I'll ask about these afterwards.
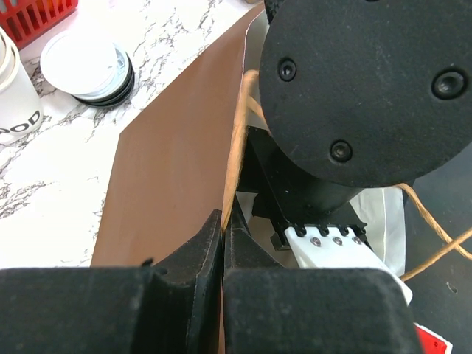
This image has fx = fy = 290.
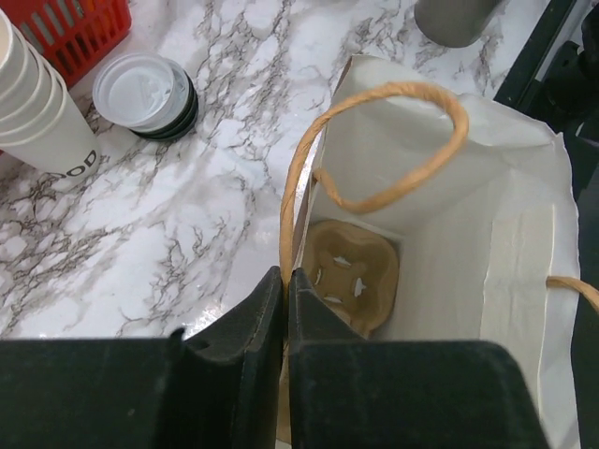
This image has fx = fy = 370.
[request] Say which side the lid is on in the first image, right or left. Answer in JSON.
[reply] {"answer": "left"}
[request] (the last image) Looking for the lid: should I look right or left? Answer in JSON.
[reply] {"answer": "left"}
